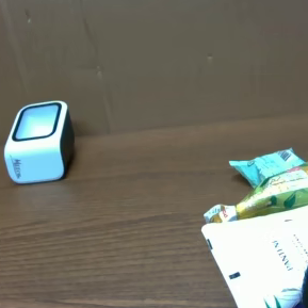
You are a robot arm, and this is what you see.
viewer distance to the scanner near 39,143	50.9 cm
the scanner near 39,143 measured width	10.7 cm
